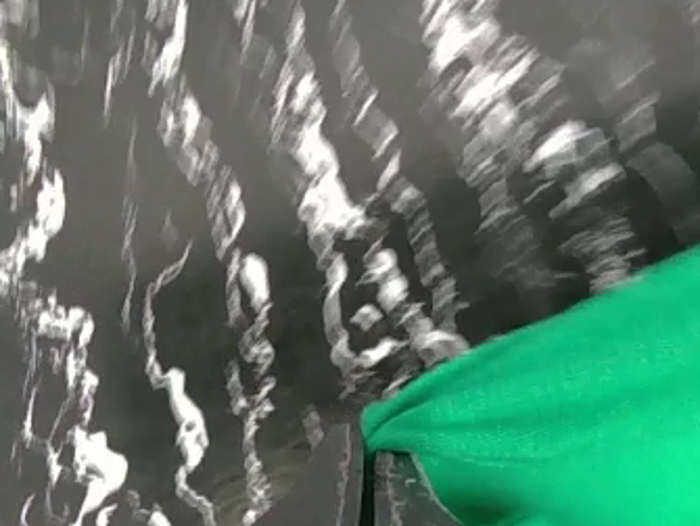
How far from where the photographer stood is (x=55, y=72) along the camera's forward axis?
0.484m

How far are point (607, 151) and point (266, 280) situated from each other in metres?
0.197

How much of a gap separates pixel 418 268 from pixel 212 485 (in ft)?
0.520

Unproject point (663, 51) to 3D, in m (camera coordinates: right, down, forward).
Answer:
(0.172, -0.116, 0.452)

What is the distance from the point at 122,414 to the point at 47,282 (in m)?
0.085

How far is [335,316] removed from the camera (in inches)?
17.16

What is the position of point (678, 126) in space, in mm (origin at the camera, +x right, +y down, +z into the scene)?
(177, -74, 442)

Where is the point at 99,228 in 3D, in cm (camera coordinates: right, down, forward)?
(-13.8, -1.8, 46.0)

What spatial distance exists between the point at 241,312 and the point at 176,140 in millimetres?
105

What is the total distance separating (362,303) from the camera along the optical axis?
43.6cm

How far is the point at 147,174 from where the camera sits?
0.464m

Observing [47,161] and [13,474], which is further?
[47,161]

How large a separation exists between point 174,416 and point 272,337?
6.7 centimetres

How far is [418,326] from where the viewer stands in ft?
1.411

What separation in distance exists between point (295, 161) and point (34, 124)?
15.2 centimetres

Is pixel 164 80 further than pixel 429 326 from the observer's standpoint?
Yes

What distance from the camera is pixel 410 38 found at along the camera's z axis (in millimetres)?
468

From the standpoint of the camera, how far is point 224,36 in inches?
18.86

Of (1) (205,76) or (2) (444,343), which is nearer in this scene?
(2) (444,343)

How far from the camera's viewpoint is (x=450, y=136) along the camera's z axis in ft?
1.485

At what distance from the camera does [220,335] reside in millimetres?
440
